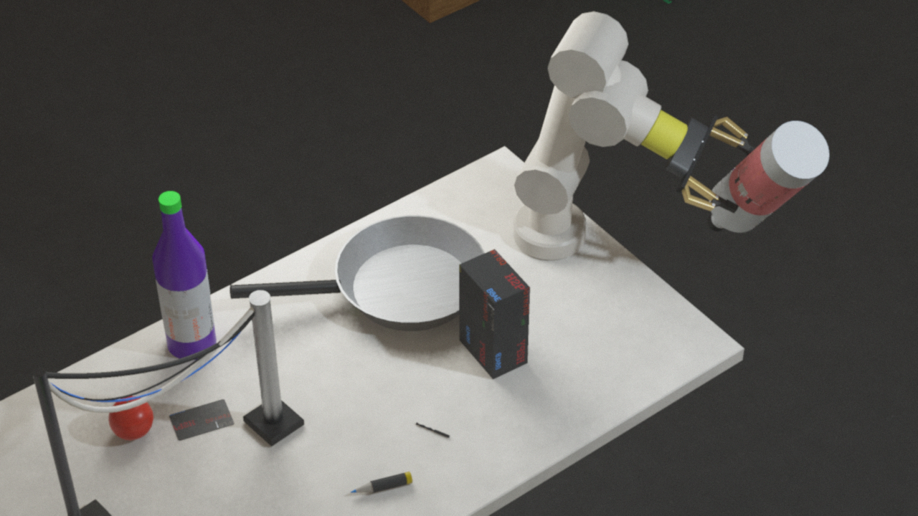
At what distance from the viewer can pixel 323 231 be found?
4.191 m

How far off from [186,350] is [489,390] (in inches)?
18.27

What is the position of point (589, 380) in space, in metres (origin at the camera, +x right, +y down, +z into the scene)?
(0.196, 0.186, 2.742)

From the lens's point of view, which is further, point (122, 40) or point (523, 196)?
point (122, 40)

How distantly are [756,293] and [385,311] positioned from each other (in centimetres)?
143.0

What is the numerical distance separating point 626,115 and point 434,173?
1703 mm

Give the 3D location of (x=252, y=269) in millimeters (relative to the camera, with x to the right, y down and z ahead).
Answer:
(-467, 27, 4101)

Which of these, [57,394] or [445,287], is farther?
[445,287]

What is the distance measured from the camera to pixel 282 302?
2.862 meters

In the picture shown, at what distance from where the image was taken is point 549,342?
2798 mm

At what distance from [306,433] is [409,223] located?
1.437ft

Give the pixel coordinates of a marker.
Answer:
(386, 483)

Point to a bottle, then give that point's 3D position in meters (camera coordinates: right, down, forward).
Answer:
[182, 284], at (-0.405, 0.038, 2.660)

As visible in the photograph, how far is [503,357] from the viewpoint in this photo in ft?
8.933

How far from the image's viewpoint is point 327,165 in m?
4.354

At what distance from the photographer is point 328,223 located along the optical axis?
13.805ft

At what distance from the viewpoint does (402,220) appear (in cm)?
293.7

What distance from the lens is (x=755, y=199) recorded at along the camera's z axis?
266.7 centimetres
